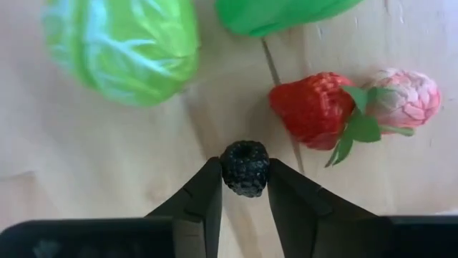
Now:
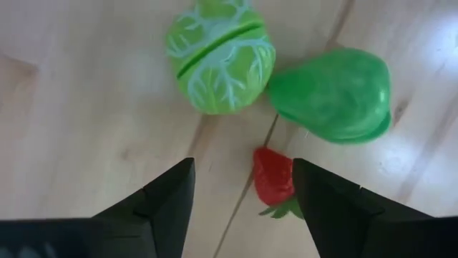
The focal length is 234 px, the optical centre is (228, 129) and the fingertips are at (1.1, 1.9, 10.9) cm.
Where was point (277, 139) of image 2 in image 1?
[286, 67]
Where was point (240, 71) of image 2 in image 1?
[128, 25]
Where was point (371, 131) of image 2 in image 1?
out of view
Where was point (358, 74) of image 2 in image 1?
out of view
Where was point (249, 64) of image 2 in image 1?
[129, 9]
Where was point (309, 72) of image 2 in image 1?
out of view
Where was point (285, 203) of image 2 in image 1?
[344, 133]
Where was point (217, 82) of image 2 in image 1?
[120, 60]
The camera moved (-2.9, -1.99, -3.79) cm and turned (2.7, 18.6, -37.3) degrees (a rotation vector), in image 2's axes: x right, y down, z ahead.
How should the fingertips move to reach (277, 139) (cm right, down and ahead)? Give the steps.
Match in image 1: (286, 67)
Lens distortion: small
Without the rotation = (286, 67) rotated by (-2.7, -18.6, 37.3) degrees = (235, 102)
Disparity in x = 235 - 277 = -42 px
Pixels from centre = 235 - 228 = 7 px
Depth = (focal length * move right - pixels from centre * move ahead) / disparity = (234 * (-2.9) - 7 * (-3.79)) / (-42) = (-678.6 - (-26.53)) / (-42) = -652.07 / (-42) = 15.5 cm
Right of the camera = (x - centre x) * depth / focal length = (277 - 228) * 15.5 / 234 = 3.2 cm
Down from the camera = (y - centre y) * depth / focal length = (139 - 129) * 15.5 / 234 = 0.7 cm
From the fingertips = (right, down, depth) - fingertips = (3.2, 0.7, 15.5) - (1.1, 1.9, 10.9) = (2.1, -1.2, 4.6) cm
Between the fingers? no
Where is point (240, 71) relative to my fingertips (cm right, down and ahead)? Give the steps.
Match in image 1: (128, 25)
Lens distortion: small
Without the rotation = (128, 25) rotated by (-2.7, -18.6, 37.3) degrees = (131, -47)
Disparity in y = -47 - 71 = -118 px
Pixels from centre = -47 - 129 = -176 px
Depth = (focal length * move down - pixels from centre * move ahead) / disparity = (234 * (-1.99) - (-176) * (-3.79)) / (-118) = (-465.66 - 667.04) / (-118) = -1132.7 / (-118) = 9.6 cm
Right of the camera = (x - centre x) * depth / focal length = (240 - 228) * 9.6 / 234 = 0.5 cm
Down from the camera = (y - centre y) * depth / focal length = (71 - 129) * 9.6 / 234 = -2.4 cm
From the fingertips = (right, down, depth) - fingertips = (0.5, -2.4, 9.6) - (1.1, 1.9, 10.9) = (-0.6, -4.3, -1.3) cm
Between the fingers? no
